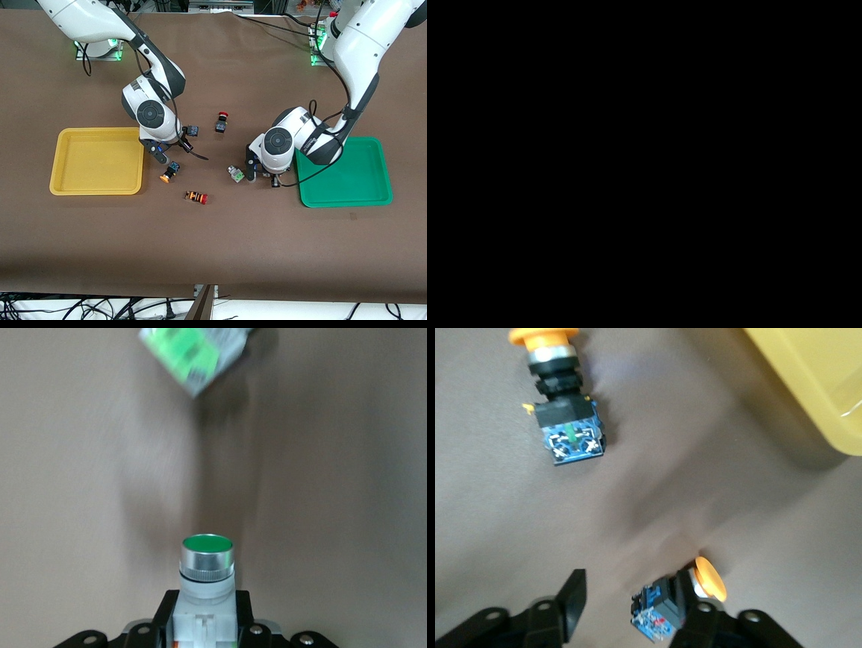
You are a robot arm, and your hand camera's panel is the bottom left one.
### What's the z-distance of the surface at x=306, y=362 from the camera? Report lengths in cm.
15.6 cm

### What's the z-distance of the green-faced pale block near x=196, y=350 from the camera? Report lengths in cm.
13.0 cm

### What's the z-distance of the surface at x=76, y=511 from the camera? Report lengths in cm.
17.7 cm

